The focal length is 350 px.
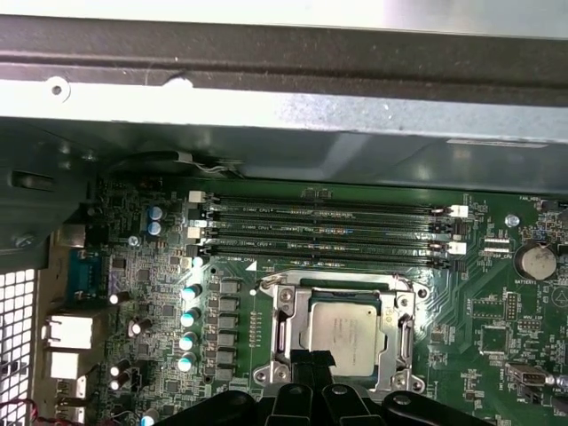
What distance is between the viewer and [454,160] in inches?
5.32

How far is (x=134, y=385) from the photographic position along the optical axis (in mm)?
203

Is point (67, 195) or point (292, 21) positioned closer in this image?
point (292, 21)

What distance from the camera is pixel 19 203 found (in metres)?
0.133

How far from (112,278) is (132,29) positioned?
0.605 ft

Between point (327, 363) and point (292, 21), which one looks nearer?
point (292, 21)

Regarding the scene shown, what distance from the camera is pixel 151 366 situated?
0.213m

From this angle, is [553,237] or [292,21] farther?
[553,237]

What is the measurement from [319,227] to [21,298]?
159mm

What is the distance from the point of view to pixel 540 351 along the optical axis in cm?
20.9

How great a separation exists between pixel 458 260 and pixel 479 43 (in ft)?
0.506

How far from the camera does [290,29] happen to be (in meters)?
0.063

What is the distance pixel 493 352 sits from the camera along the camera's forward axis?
0.210 m

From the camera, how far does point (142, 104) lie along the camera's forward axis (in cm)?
6.5

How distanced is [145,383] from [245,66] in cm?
21.1

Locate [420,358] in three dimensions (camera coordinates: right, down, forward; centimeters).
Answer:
(8.2, 8.5, 21.0)

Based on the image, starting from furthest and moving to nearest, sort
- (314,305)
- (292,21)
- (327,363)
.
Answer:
1. (314,305)
2. (327,363)
3. (292,21)

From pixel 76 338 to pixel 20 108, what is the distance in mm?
158

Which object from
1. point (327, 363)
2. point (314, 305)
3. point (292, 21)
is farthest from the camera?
point (314, 305)

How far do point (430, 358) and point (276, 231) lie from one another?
121 mm

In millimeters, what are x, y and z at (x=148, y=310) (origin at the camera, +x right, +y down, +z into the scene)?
(-83, 56, 213)

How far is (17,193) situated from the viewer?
0.129 meters

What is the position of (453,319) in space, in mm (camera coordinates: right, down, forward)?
(103, 61, 210)
